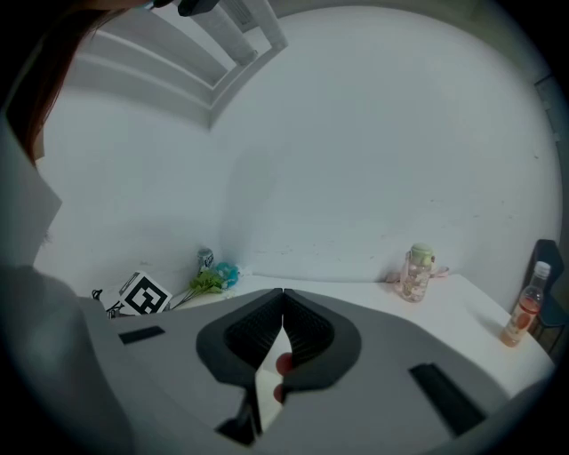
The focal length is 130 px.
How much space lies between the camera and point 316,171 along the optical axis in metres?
0.485

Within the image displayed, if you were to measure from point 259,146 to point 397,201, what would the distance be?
608 mm

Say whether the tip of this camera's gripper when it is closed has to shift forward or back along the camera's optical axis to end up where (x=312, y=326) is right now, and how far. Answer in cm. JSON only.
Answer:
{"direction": "back", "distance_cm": 4.0}

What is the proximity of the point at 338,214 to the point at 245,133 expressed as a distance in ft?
1.840

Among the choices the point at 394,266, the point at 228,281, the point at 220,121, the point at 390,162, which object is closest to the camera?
the point at 390,162

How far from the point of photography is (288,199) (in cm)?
54.1

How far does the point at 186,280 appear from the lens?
506 mm

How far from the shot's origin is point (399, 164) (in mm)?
378

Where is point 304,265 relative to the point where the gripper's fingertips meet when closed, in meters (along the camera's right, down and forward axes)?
(0.089, 0.123, 0.453)

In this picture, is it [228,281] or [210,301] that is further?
[228,281]

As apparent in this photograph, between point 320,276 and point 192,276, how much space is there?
0.589 m

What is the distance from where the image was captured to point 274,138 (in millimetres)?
519

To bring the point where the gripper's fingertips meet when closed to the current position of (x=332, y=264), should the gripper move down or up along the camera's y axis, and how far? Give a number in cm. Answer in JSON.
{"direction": "down", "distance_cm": 11.1}

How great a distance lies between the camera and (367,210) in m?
0.446

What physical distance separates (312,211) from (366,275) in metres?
0.343

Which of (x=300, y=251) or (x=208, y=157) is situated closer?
(x=300, y=251)

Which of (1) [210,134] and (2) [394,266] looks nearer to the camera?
(2) [394,266]

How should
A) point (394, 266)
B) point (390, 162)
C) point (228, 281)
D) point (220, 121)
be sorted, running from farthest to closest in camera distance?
point (220, 121)
point (228, 281)
point (394, 266)
point (390, 162)

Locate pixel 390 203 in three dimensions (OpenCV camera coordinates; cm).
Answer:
(38.2, -7.4, 41.3)

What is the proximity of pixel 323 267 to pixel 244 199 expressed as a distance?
468 millimetres

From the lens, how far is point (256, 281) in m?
0.588

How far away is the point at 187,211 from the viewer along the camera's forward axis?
1.778 feet

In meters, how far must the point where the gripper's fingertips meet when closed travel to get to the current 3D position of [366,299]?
0.439

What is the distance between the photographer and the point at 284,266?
1.940ft

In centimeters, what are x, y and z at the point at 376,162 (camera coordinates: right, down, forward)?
(33.0, -22.5, 40.7)

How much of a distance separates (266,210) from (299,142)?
0.313 meters

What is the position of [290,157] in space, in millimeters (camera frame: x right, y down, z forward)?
(20, -270, 511)
